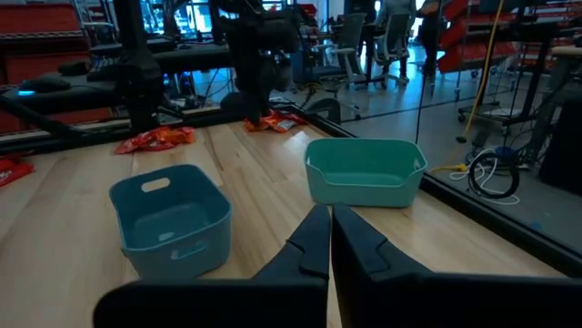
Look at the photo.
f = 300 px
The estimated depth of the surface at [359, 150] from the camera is 451 millimetres.
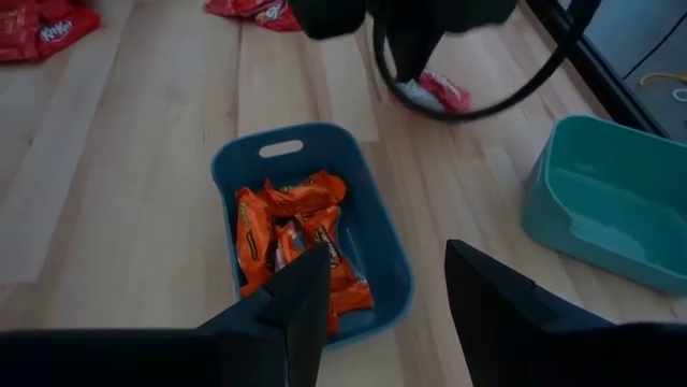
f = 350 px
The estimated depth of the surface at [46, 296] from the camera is 244 millimetres.
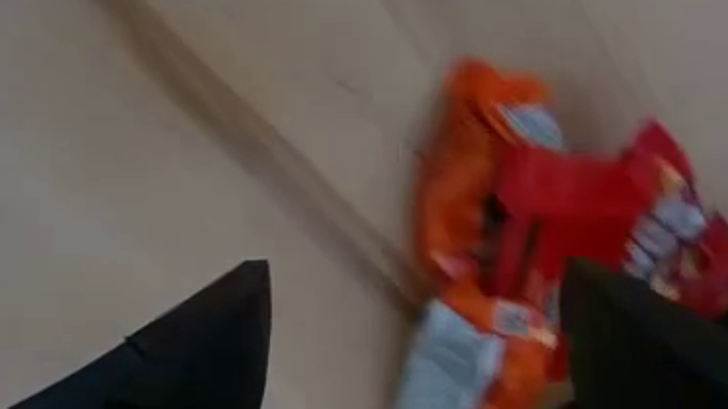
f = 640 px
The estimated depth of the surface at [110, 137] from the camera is 154 millimetres.
